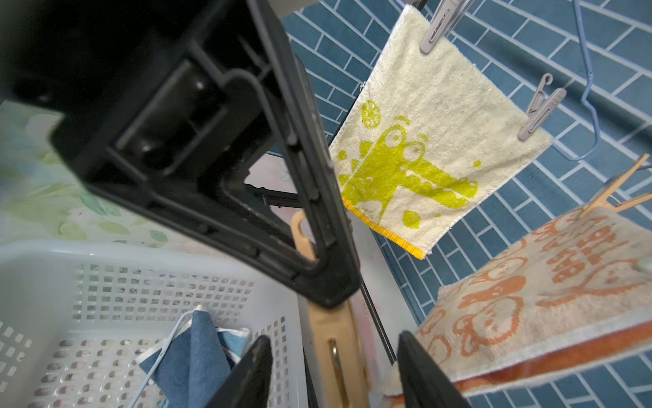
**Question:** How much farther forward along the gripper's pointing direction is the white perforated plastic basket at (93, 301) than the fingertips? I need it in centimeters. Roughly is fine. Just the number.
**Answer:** 11

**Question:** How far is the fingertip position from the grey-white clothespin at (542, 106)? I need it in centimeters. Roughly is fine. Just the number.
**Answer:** 36

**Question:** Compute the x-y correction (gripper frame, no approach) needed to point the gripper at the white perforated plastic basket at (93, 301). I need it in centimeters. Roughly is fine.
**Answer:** left 25 and down 9

